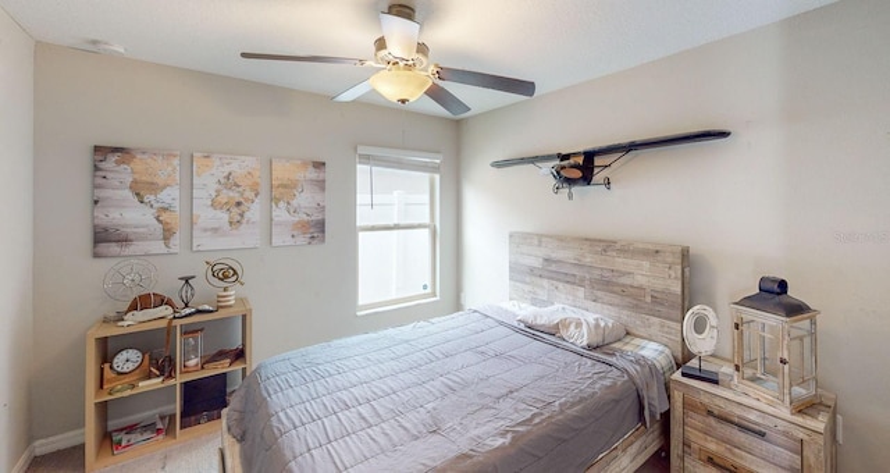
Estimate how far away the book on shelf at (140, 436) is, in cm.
232.4
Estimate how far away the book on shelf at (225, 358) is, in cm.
257.4
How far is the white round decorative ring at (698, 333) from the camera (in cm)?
197.9
